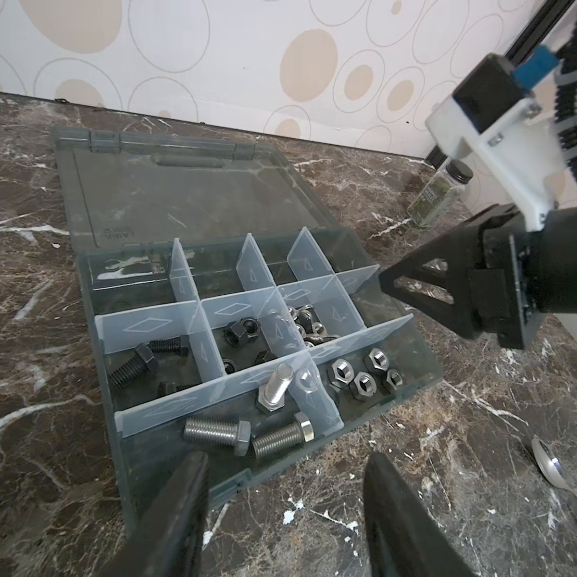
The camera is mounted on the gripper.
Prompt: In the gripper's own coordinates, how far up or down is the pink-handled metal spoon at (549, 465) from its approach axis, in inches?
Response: Down: 9.5 in.

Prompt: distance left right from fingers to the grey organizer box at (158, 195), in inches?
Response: Left: 5.7 in.

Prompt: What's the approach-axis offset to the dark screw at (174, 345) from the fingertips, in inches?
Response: 6.5 in.

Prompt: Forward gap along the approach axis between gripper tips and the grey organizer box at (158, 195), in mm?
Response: 330 mm.

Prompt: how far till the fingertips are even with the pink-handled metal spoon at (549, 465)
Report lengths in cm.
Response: 17.6 cm.

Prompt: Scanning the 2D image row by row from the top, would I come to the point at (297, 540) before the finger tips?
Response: No.

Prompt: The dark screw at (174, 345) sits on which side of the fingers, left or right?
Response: Left.

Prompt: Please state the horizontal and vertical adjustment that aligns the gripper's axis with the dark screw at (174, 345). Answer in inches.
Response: Left: 3.6 in; down: 3.0 in.

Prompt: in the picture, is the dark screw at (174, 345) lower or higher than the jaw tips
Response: Higher.

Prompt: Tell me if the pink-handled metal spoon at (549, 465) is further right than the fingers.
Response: Yes.

